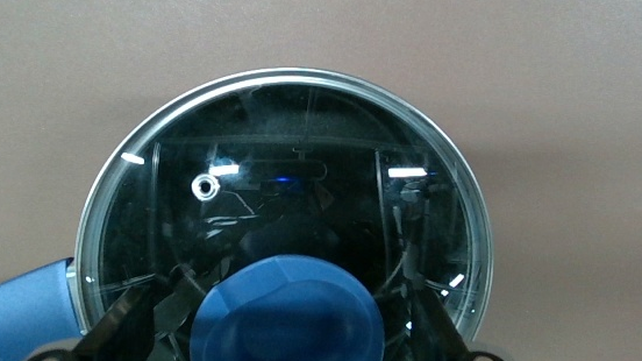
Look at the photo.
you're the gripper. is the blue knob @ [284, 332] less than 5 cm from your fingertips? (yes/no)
yes
